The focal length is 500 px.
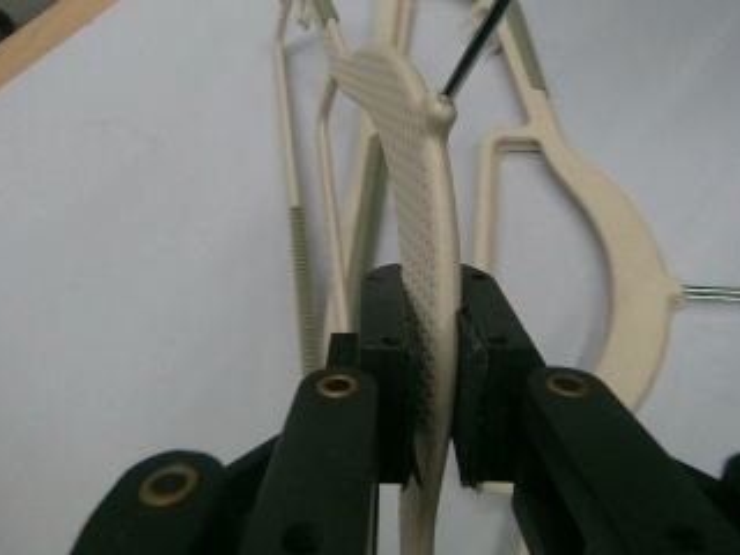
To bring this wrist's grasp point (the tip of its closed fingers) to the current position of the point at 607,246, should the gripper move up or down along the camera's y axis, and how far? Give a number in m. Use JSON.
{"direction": "up", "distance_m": 0.020}

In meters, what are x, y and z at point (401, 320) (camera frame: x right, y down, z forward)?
(0.005, 0.007, 0.086)

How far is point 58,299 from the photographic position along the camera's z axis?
0.794 ft

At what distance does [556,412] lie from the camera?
65 mm

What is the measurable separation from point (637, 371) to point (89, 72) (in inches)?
13.85

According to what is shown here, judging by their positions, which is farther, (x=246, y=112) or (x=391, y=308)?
(x=246, y=112)

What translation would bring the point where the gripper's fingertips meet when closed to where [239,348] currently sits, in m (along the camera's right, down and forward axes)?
(-0.065, 0.022, 0.099)

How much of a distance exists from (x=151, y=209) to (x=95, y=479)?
0.130 metres

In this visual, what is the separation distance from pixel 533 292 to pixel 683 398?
0.205ft

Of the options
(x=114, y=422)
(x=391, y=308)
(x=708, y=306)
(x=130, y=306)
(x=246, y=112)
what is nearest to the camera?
(x=391, y=308)

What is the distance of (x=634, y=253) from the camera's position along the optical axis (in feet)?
0.642

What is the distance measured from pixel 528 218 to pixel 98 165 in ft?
0.763

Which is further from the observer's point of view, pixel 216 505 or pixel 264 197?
pixel 264 197

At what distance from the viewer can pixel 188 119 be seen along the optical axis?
28.3cm

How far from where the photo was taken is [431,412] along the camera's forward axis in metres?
0.089

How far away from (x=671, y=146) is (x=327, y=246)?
157mm

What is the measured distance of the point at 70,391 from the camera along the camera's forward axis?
0.217 m

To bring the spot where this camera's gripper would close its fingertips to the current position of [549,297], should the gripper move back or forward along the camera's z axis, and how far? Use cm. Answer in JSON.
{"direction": "forward", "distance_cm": 8.3}

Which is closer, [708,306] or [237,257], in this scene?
[708,306]

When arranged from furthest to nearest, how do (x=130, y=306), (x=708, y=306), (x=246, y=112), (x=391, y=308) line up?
1. (x=246, y=112)
2. (x=130, y=306)
3. (x=708, y=306)
4. (x=391, y=308)

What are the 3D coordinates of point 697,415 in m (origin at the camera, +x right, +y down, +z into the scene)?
(0.111, 0.047, 0.169)

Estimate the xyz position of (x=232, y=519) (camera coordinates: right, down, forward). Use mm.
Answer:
(-17, 29, 60)

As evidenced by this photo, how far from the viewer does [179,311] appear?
0.742ft

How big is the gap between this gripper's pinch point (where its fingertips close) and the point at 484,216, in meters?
0.116

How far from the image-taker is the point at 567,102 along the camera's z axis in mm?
239

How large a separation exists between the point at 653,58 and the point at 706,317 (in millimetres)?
135

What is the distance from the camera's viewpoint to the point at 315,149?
25.5cm
